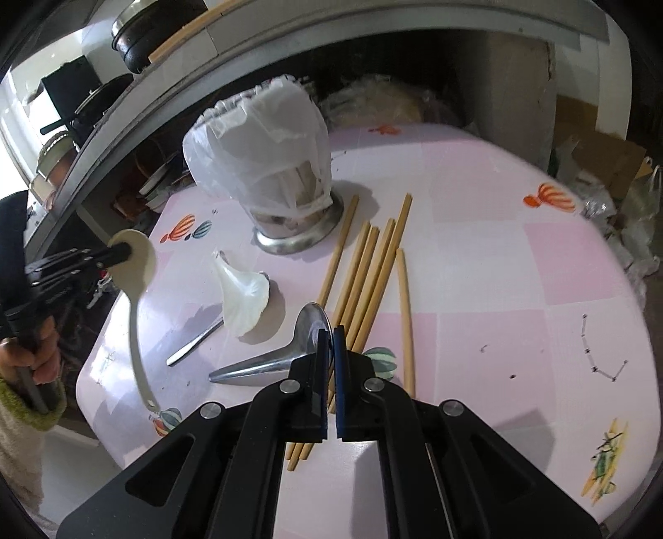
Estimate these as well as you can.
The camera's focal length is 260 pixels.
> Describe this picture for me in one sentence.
A black gripper reaches over a pink and white table with wooden sticks, spoons and a bag-covered metal container, while a hand at the left holds another black gripper near a pale ladle.
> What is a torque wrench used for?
It is used to tighten a bolt or nut to a set amount of torque.
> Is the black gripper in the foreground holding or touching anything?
Its jaws appear to be closing on the end of a metal spoon.
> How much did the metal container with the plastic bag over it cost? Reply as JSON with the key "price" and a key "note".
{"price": null, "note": "The photo doesn't show what it cost, so I can't tell."}
> In this photo, does point (387, 198) lie less than 0.54m from the point the shot was taken from? (Y/N)
Y
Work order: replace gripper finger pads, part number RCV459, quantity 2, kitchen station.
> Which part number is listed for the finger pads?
Part number RCV459.
> Distance of the holder @ (265, 166) from the lens (meters)? Number only.
0.193
